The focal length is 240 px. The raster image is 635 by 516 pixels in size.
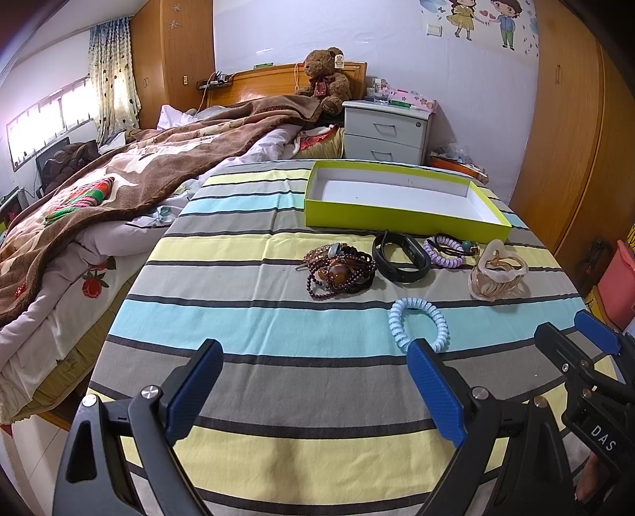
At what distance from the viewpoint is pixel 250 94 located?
1.505 m

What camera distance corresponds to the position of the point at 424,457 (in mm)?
108

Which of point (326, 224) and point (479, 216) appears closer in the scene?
point (326, 224)

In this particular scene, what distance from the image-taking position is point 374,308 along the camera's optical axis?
197 mm

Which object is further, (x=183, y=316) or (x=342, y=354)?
(x=183, y=316)

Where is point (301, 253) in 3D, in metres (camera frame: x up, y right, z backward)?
(0.019, -0.013, -0.247)

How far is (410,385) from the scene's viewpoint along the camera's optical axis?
5.77 inches

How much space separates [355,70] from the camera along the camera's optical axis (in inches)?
42.24

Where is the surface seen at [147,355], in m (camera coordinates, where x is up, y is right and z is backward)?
(-0.068, -0.136, -0.157)

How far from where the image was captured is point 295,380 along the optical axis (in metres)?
0.153

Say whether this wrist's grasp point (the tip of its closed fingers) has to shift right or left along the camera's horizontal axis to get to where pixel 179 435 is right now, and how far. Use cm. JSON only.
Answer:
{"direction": "left", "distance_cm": 4.5}

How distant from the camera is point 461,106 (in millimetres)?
976

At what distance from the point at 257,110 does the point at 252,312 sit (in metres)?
1.272

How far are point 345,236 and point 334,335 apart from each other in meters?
0.126

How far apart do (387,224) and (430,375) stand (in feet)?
0.690

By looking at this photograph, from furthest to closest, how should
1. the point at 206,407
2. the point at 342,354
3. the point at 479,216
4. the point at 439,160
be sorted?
the point at 439,160
the point at 479,216
the point at 342,354
the point at 206,407

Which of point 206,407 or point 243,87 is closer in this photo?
point 206,407

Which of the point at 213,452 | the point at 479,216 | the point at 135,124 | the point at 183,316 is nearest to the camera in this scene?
the point at 213,452

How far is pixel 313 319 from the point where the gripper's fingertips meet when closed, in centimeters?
5.9

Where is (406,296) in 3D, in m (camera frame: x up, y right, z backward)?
(-0.021, 0.082, -0.207)

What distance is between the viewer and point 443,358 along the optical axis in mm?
160

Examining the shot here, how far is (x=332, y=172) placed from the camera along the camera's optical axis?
0.374m

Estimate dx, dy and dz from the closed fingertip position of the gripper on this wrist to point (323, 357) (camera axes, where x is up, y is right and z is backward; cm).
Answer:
(-2.5, 0.7, -3.5)

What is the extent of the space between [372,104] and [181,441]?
4.047 feet

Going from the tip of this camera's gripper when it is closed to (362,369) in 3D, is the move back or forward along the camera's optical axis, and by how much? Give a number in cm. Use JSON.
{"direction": "forward", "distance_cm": 2.8}

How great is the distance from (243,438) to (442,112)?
161.5cm

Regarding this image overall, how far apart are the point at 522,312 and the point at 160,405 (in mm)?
298
